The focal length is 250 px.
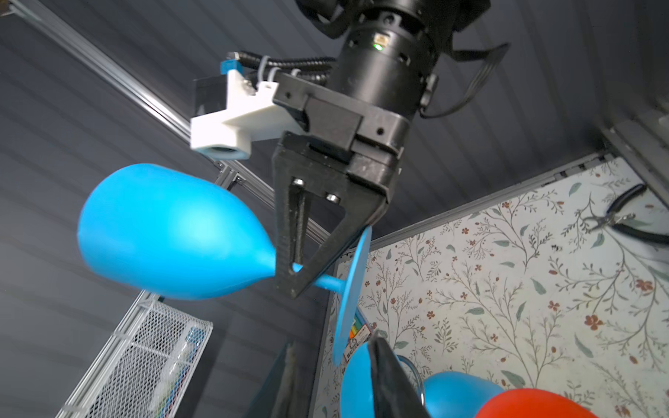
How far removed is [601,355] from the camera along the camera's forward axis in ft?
1.119

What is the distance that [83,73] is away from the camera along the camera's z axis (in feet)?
1.777

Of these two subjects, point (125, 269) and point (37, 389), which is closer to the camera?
point (125, 269)

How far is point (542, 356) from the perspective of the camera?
38.1 centimetres

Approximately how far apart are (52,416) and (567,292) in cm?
80.2

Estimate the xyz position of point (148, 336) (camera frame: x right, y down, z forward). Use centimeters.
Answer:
(-28.6, 18.3, 38.2)

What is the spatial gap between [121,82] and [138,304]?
469mm

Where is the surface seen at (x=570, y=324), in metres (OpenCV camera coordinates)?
(0.355, 0.163, 0.379)

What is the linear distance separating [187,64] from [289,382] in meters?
0.649

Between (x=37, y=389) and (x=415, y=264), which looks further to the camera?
(x=415, y=264)

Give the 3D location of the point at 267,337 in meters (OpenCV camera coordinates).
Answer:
(-0.172, 0.309, 0.642)

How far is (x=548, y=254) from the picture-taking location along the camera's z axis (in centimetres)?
44.6

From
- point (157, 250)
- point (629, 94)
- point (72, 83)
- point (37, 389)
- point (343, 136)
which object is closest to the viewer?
point (343, 136)

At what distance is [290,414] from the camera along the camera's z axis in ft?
0.248

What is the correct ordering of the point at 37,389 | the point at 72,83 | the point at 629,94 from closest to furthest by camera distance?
the point at 37,389 → the point at 629,94 → the point at 72,83

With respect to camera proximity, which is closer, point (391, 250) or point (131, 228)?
point (131, 228)

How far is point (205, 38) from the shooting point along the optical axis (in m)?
0.493

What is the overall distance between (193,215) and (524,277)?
0.536 meters

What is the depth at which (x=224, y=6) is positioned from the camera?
44.8cm

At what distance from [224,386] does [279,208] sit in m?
0.565

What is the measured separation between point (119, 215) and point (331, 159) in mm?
128

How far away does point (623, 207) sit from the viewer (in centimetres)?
40.5

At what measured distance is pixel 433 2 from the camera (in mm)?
136
